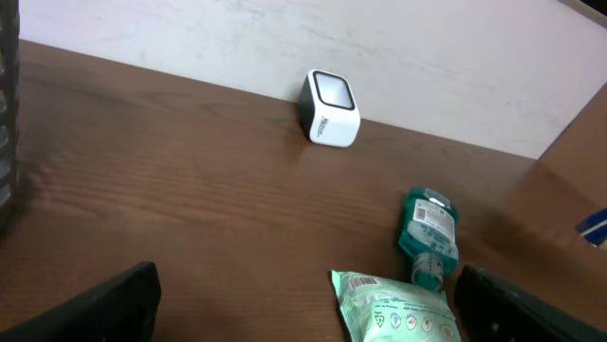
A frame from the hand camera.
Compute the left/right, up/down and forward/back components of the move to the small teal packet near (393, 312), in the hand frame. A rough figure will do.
right: 3 inches, down: 6 inches and forward: 4 inches
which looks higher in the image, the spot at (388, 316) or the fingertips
the fingertips
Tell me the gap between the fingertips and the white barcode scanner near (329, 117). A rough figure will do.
16 inches
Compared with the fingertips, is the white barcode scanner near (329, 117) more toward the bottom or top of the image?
top
